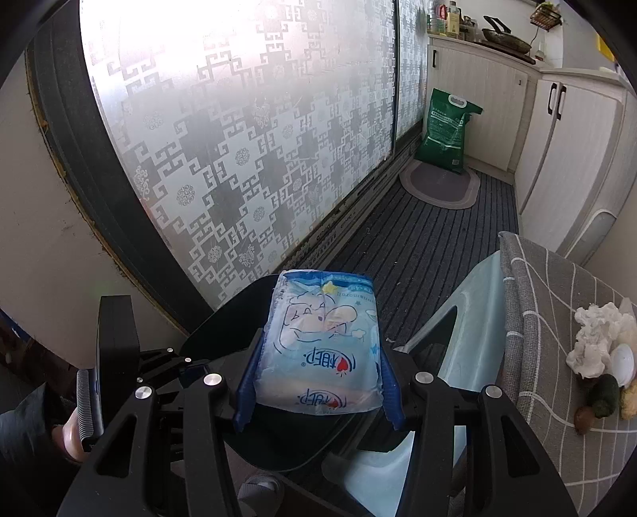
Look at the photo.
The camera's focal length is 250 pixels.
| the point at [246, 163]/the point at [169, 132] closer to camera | point at [169, 132] |
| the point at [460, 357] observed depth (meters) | 0.149 |
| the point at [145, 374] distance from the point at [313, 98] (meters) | 0.511 |
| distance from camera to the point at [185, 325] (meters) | 0.339 |
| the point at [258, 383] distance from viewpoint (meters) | 0.086 |
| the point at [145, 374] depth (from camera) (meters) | 0.171 |
